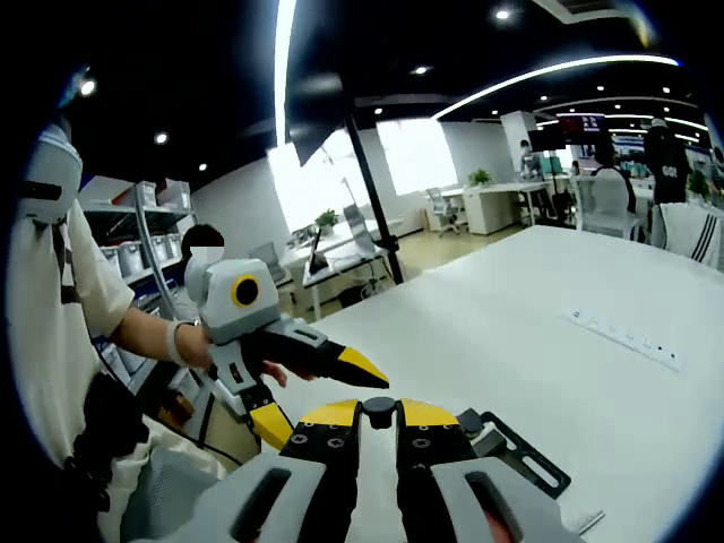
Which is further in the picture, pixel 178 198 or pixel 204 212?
pixel 204 212

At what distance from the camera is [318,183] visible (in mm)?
3871

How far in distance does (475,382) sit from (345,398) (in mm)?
209

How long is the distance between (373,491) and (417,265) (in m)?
3.070

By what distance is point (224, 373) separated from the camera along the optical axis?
0.511ft

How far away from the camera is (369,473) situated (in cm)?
22.8

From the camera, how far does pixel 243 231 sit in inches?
145.03

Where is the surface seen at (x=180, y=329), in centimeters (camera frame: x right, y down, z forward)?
(-22.5, 4.8, 20.8)

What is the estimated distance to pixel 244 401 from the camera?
5.51 inches

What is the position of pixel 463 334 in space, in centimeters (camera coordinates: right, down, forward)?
(16.9, 8.8, 43.0)

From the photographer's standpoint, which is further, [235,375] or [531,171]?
[531,171]

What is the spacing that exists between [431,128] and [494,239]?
297.2cm

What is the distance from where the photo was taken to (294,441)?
0.067m

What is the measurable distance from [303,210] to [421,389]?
4098 millimetres

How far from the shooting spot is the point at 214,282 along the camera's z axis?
162 mm

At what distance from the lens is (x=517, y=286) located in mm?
516

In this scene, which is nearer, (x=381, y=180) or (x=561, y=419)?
(x=561, y=419)
